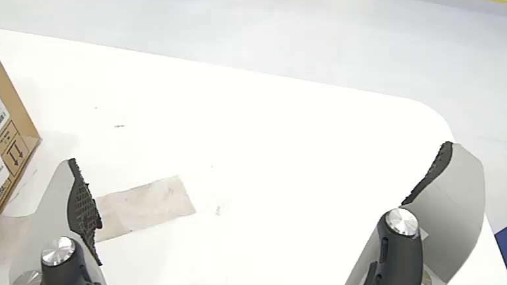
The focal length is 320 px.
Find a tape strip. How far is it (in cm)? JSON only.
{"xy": [142, 203], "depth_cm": 31.9}
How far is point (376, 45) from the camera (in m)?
1.828
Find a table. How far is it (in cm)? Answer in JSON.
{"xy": [281, 108], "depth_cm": 43.1}
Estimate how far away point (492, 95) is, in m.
1.638
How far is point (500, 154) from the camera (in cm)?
135.8
